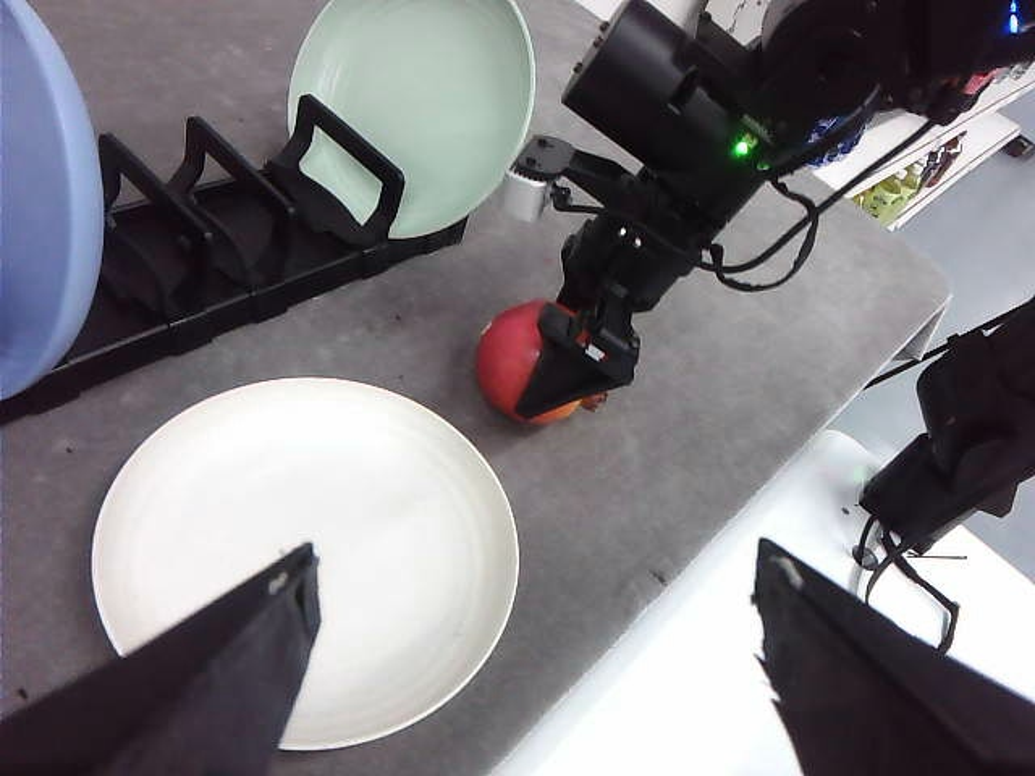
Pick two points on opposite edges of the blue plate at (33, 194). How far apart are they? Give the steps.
True size ~ 14.3 cm
Edge pixels: (52, 36), (52, 367)
Apparent size = 367 - 36 = 331 px
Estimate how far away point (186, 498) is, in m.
0.377
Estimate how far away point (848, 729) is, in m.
0.093
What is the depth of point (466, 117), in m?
0.539
